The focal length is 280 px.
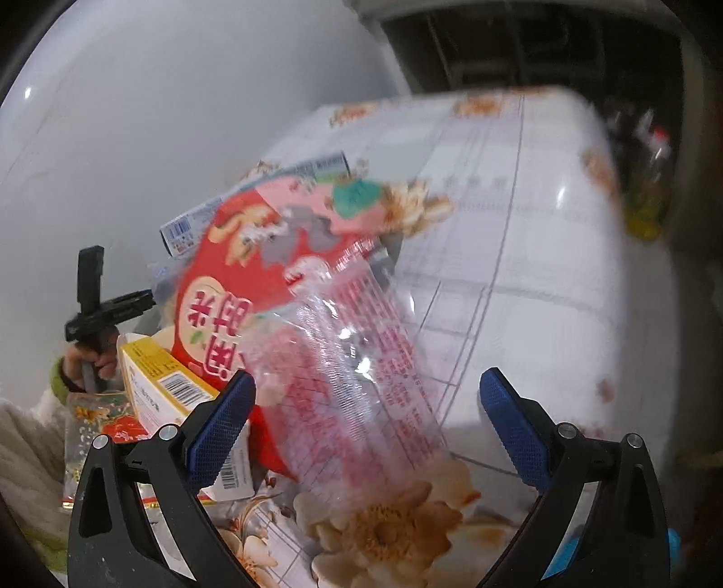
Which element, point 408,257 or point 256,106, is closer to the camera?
point 408,257

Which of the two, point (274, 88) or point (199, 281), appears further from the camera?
point (274, 88)

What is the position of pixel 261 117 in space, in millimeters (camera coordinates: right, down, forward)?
(-242, -403, 493)

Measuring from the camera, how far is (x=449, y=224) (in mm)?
212

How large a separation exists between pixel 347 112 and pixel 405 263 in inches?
18.03

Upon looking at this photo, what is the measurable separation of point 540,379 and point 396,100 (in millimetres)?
538

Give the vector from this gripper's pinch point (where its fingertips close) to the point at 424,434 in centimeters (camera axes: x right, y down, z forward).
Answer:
(2.7, 3.4, 0.0)

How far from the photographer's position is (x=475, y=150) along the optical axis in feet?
0.850

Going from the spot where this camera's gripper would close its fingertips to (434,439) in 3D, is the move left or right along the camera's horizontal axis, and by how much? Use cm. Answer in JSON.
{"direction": "right", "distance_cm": 3.3}

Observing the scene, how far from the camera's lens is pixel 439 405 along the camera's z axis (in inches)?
5.56

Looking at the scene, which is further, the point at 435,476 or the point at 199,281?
the point at 199,281

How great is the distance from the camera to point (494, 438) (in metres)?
0.119

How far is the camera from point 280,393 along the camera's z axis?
12.9 centimetres

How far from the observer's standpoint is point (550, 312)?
0.142 m

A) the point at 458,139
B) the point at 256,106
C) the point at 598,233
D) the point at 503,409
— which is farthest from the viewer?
the point at 256,106

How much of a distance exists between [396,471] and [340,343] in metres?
0.072

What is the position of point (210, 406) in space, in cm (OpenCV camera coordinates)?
(-5.3, 3.7, 7.7)

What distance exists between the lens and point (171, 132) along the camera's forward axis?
34.9 centimetres

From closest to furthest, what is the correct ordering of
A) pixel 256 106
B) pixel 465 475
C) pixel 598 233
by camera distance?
1. pixel 465 475
2. pixel 598 233
3. pixel 256 106

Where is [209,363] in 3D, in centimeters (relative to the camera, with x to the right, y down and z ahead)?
(-10.0, 4.1, 15.0)

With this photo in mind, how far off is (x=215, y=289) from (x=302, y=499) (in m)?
0.144

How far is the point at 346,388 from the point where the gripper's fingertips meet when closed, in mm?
14

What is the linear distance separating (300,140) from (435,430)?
0.530 meters

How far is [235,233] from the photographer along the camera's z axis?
0.579 ft

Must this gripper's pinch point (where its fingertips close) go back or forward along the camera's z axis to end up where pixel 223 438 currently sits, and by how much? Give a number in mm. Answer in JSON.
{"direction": "back", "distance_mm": 54}

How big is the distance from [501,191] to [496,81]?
1.194 metres

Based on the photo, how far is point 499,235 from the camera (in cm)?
18.7
